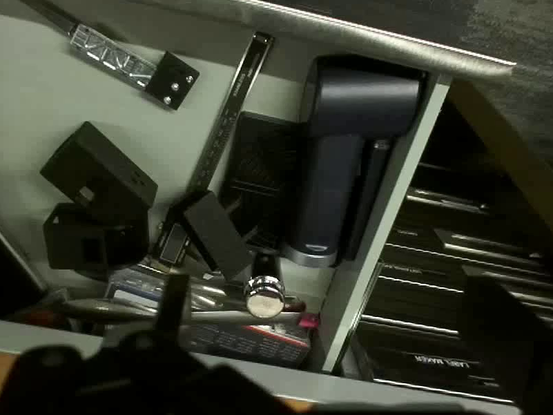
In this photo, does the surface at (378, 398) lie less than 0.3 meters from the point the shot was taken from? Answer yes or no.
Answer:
no
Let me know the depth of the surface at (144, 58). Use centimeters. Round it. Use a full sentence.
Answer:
Looking through the camera, the surface at (144, 58) is about 40 centimeters away.
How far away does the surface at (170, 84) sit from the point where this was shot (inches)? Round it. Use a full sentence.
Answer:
The surface at (170, 84) lies at roughly 16 inches from the camera.
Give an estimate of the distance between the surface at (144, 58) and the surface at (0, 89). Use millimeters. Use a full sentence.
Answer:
The actual distance between the surface at (144, 58) and the surface at (0, 89) is close to 122 millimeters.
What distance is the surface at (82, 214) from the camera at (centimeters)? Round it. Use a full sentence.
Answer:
The distance between the lens and the surface at (82, 214) is 43 centimeters.
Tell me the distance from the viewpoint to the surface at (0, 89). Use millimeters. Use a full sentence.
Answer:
From the viewpoint of this photo, the surface at (0, 89) is 397 millimeters away.
